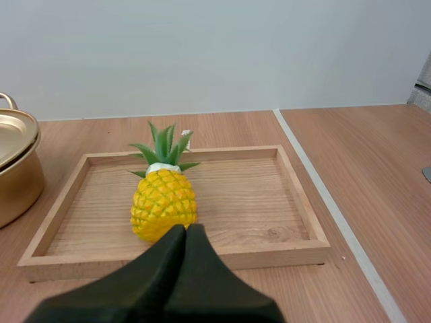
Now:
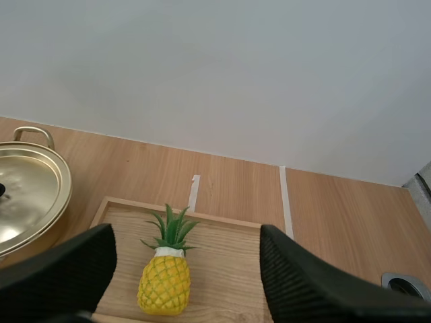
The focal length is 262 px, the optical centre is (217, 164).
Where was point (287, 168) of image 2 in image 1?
[281, 110]
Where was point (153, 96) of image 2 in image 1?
[122, 53]
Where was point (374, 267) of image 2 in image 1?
[409, 166]
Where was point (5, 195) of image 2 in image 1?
out of view
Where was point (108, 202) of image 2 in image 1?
[88, 159]
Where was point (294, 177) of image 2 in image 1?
[291, 114]
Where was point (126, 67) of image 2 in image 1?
[87, 22]
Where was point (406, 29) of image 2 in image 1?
out of view
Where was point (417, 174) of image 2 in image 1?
[416, 85]
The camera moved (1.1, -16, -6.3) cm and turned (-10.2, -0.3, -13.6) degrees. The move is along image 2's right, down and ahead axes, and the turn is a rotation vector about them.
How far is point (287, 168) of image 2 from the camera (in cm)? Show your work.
Match in image 1: (281, 110)
Lens distortion: small
With the camera's turn undone = (281, 110) rotated by (10.2, 0.3, 13.6) degrees = (303, 77)
Disparity in y = 77 − 168 = -91 px
Pixels from centre = 77 − 164 = -87 px
Depth = (focal length × move down − pixels from centre × move ahead) ÷ disparity = (262 × (-16) − (-87) × (-6.3)) ÷ (-91) = (-4192 − 548.1) ÷ (-91) = -4740.1 ÷ (-91) = 52.1 cm
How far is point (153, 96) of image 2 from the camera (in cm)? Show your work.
Match in image 1: (122, 53)
Lens distortion: small
With the camera's turn undone = (122, 53) rotated by (10.2, 0.3, 13.6) degrees = (151, -29)
Disparity in y = -29 − 96 = -125 px
Pixels from centre = -29 − 164 = -193 px
Depth = (focal length × move down − pixels from centre × move ahead) ÷ disparity = (262 × (-16) − (-193) × (-6.3)) ÷ (-125) = (-4192 − 1215.9) ÷ (-125) = -5407.9 ÷ (-125) = 43.3 cm
